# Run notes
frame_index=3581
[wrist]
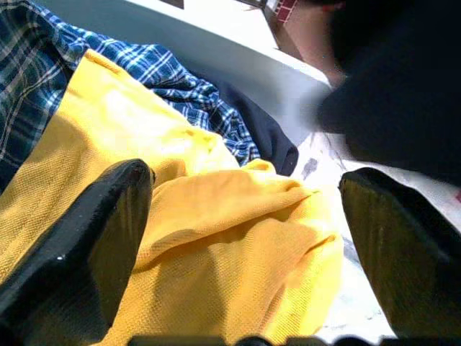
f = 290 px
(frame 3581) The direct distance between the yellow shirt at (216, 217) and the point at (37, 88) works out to 15 centimeters.
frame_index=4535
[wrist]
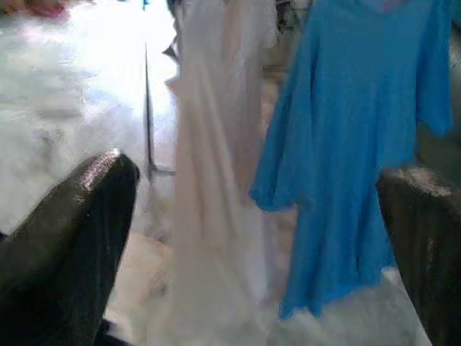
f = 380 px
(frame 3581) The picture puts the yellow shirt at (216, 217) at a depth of 15 centimeters.
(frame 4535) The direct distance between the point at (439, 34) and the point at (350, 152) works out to 24 centimeters.
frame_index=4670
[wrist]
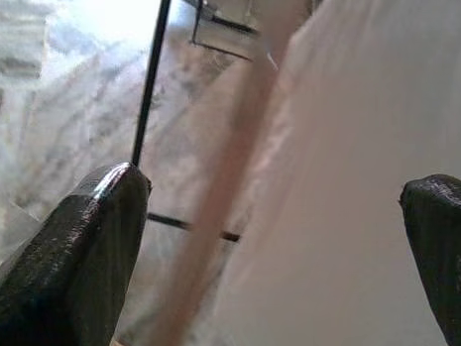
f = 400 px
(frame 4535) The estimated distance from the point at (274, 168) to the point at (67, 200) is 47 centimeters.
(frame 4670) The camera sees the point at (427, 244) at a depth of 9 centimeters.
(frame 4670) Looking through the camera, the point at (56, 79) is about 105 centimeters away.
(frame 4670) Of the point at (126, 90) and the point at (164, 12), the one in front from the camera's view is the point at (164, 12).
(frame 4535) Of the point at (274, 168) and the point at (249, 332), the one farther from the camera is the point at (249, 332).
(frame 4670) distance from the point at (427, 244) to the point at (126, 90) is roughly 107 centimeters
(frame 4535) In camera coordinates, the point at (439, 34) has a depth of 58 centimeters.
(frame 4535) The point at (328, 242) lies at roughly 64 centimeters from the camera.
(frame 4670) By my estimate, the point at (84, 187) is 8 centimeters from the camera.
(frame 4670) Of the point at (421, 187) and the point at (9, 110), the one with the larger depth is the point at (9, 110).
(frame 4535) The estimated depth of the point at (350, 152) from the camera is 56 centimeters.
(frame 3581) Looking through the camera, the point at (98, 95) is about 19 centimeters away.
